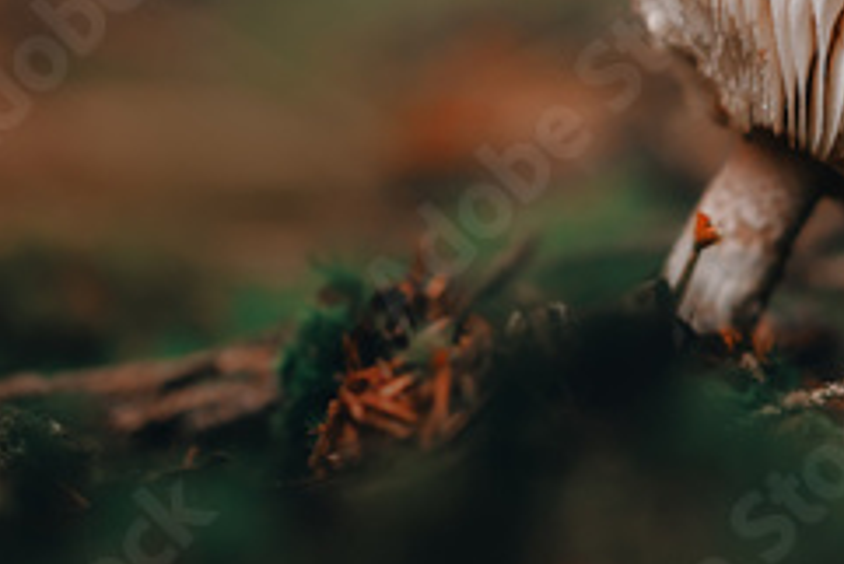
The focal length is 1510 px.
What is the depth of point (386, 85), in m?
0.21
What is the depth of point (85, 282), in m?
0.19
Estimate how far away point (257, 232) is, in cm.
20.2
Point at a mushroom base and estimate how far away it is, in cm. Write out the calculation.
Position in the image: (744, 236)
Endpoints: (695, 327), (789, 152)
Apparent span = sqrt((789 - 695)^2 + (327 - 152)^2) = 199 px
True span ≈ 2.4 cm
Distance = focal length * true span / apparent span = 1510 * 2.4 / 199 = 18.2 cm
